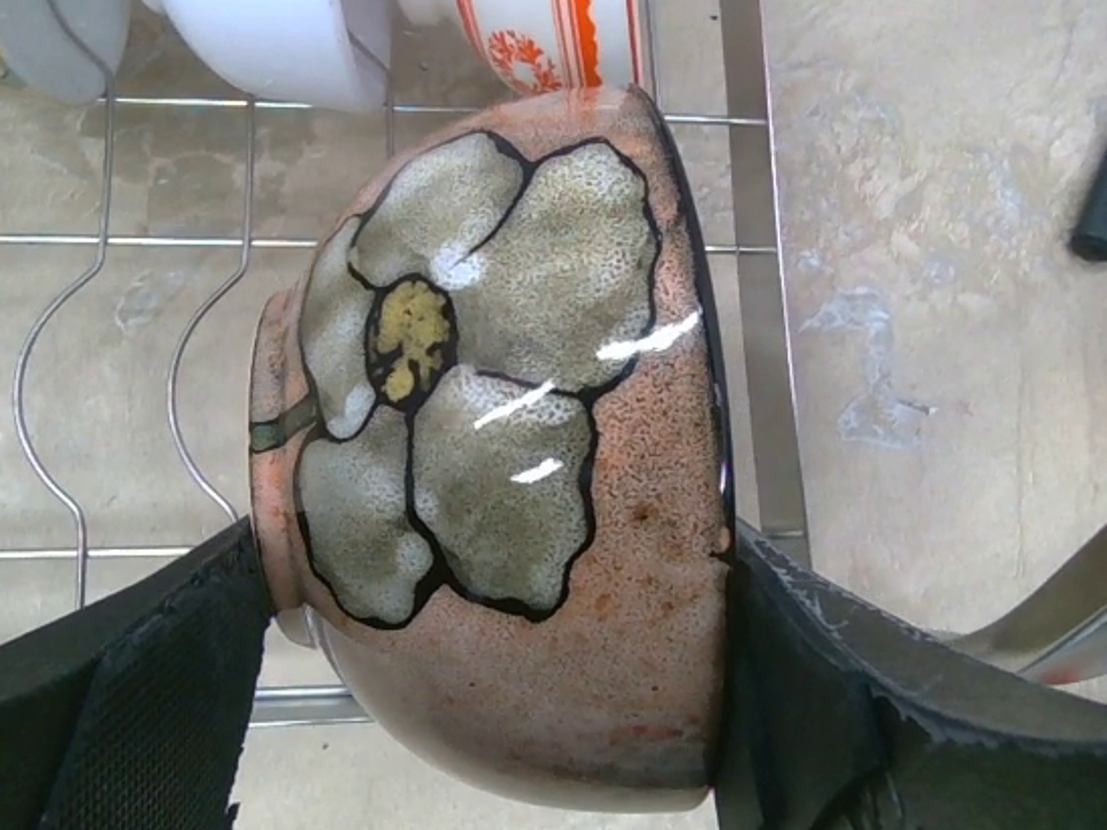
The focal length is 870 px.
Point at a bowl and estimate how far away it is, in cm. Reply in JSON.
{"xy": [489, 443], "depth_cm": 10.9}
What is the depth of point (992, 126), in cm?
32.2
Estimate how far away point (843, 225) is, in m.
0.307
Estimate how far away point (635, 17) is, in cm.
18.7
